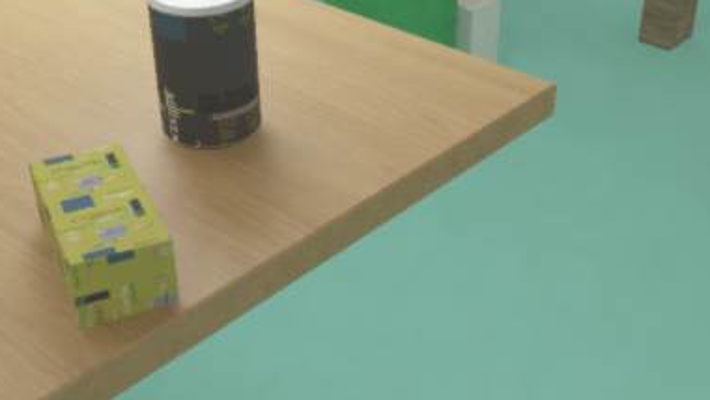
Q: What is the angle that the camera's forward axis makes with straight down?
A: roughly 57°
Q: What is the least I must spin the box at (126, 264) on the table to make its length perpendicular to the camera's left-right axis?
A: roughly 24°
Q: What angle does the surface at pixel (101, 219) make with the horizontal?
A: roughly 0°
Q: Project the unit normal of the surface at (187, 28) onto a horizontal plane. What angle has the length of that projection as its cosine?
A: roughly 0°
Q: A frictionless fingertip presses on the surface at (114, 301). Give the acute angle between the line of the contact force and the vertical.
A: roughly 90°
